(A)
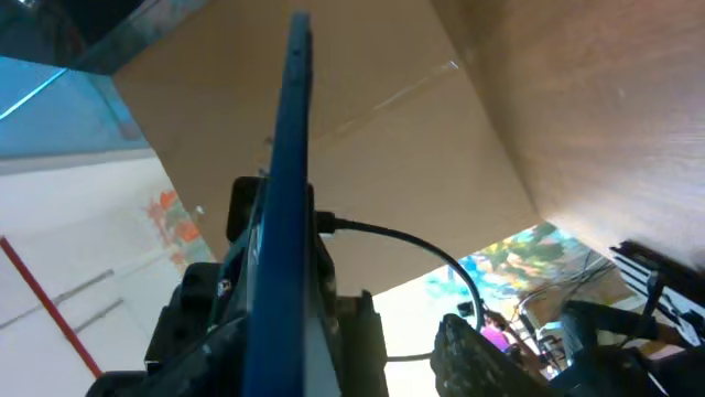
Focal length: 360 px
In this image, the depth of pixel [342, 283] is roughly 905 millimeters.
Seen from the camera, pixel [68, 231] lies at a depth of 2285 millimeters.
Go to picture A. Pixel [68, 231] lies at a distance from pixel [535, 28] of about 2794 millimeters.
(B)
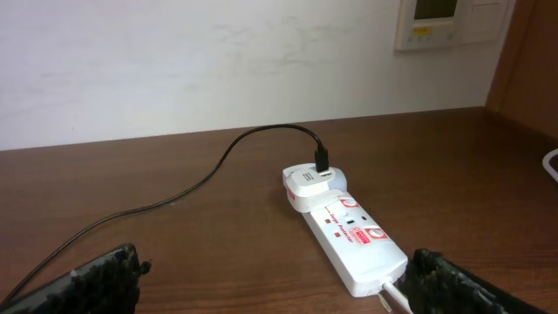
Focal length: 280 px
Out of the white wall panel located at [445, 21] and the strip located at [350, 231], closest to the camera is the strip.
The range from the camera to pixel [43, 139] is 584 millimeters.
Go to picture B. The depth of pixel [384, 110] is 628 millimeters.
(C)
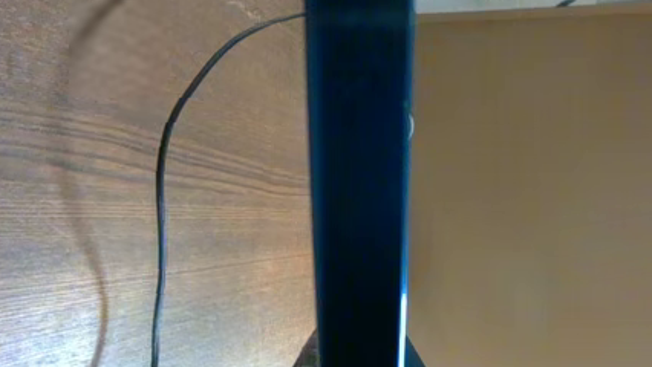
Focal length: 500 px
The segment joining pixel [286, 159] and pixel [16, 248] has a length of 316 millimeters.
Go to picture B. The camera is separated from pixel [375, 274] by 252 millimeters.
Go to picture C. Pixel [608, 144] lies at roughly 906 millimeters from the camera.
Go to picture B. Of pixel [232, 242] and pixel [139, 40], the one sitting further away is pixel [139, 40].
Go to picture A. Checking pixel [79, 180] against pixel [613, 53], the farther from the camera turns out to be pixel [79, 180].
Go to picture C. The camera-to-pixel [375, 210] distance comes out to 55 millimeters.
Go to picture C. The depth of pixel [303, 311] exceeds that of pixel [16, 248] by 354 millimeters.
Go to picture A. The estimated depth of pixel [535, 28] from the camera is 395 millimeters.
